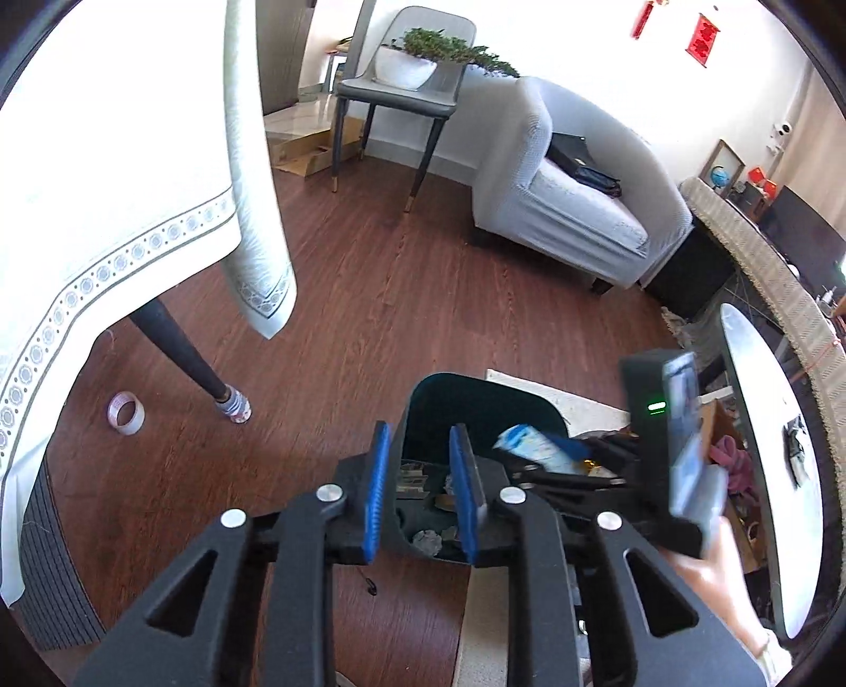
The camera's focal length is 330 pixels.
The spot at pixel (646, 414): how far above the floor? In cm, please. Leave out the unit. 50.5
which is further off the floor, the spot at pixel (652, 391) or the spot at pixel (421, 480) spot at pixel (652, 391)
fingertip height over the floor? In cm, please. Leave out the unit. 47.0
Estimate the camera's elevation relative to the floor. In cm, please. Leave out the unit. 59.1
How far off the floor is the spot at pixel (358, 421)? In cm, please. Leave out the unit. 0.0
